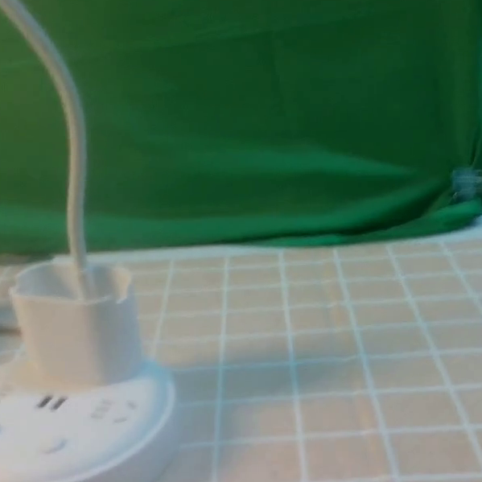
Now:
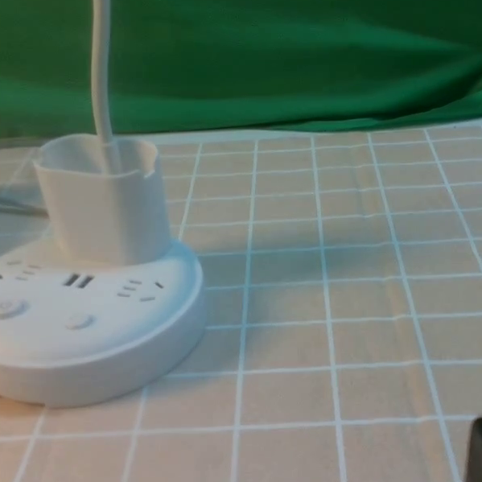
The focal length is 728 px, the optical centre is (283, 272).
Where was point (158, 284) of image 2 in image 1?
[131, 404]
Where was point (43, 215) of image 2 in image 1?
[16, 334]
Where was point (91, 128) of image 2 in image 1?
[67, 253]
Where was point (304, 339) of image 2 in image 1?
[276, 457]
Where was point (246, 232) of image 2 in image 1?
[218, 347]
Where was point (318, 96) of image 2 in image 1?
[286, 215]
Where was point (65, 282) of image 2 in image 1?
[38, 404]
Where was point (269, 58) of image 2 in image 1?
[239, 180]
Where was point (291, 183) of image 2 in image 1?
[261, 298]
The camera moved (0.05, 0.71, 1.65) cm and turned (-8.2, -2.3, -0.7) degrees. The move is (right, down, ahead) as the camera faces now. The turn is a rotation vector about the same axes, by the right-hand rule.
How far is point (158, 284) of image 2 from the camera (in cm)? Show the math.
Same point in image 1: (131, 404)
Lens distortion: small
Corrected for the turn = (131, 404) rotated by (8.2, 2.3, 0.7) degrees = (162, 296)
Shift in y = 296 - 284 = 12 px
Pixels from centre = 296 - 272 = 24 px
Depth = (focal length × move down - pixels from centre × move ahead) / shift = (728 × 0.71 - 24 × 1.65) / 12 = (516.88 - 39.6) / 12 = 477.28 / 12 = 39.8 cm
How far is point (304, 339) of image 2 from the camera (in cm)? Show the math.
Same point in image 1: (276, 457)
Lens distortion: small
Corrected for the turn = (276, 457) rotated by (8.2, 2.3, 0.7) degrees = (304, 349)
Shift in y = 349 - 339 = 10 px
Pixels from centre = 349 - 272 = 77 px
Depth = (focal length × move down - pixels from centre × move ahead) / shift = (728 × 0.71 - 77 × 1.65) / 10 = (516.88 - 127.05) / 10 = 389.83 / 10 = 39.0 cm
